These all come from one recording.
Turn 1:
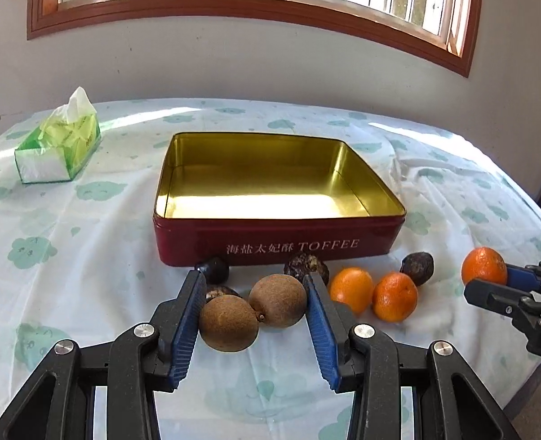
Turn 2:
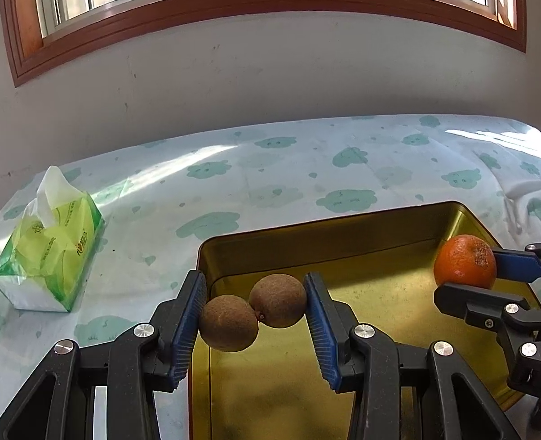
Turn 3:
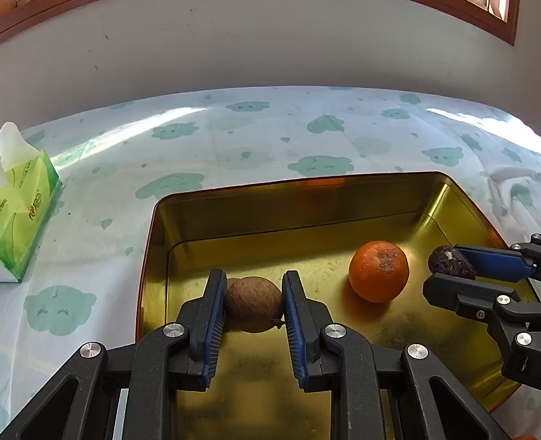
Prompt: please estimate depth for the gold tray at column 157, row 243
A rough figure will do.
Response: 159 millimetres

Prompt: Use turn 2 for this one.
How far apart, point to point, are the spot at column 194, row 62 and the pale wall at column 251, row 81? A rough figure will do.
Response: 133 millimetres

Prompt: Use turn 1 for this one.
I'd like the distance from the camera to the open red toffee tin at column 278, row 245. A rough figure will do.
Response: 232 millimetres

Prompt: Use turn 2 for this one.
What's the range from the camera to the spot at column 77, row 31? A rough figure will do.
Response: 397 millimetres

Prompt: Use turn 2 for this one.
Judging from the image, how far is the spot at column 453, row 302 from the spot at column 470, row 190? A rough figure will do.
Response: 269 millimetres

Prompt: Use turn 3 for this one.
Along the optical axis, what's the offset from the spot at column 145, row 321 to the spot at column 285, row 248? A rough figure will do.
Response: 92 millimetres

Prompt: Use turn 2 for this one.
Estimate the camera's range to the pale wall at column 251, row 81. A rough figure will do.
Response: 550 millimetres

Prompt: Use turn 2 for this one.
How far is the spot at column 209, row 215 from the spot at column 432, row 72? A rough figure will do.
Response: 664 millimetres

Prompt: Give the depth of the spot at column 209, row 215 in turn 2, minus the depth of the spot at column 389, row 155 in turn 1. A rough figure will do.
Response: -150 millimetres

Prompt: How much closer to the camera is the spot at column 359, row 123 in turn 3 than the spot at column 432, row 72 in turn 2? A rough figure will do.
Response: 175 millimetres

